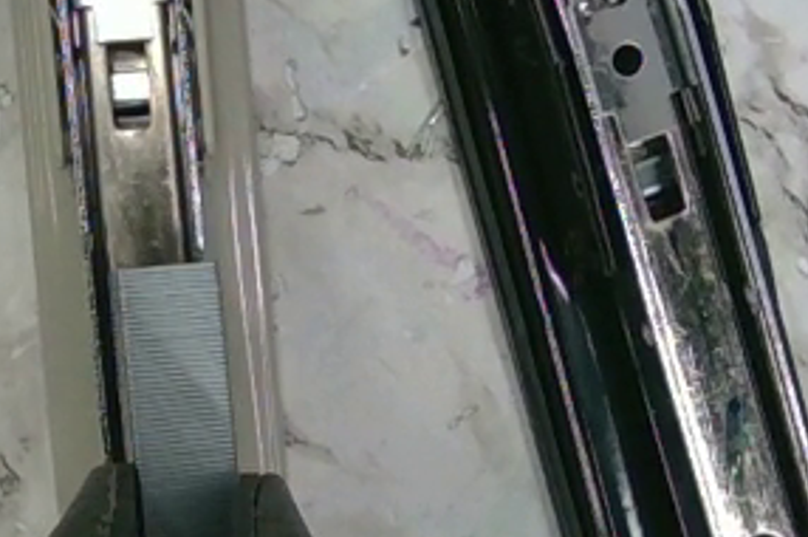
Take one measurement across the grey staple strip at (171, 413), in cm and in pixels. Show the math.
Actual size ≈ 1.3 cm
Opposite edges: (126, 418), (231, 408)
Size in the image = sqrt((231 - 126)^2 + (418 - 408)^2) = 105 px
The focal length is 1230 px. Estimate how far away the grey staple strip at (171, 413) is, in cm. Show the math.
Depth = focal length * actual size / size in the image = 1230 * 1.3 / 105 = 15.2 cm
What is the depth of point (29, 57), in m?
0.175
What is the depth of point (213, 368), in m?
0.151
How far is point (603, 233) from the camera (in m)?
0.156
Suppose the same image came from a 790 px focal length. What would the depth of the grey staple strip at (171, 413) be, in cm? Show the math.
Depth = focal length * actual size / size in the image = 790 * 1.3 / 105 = 9.8 cm
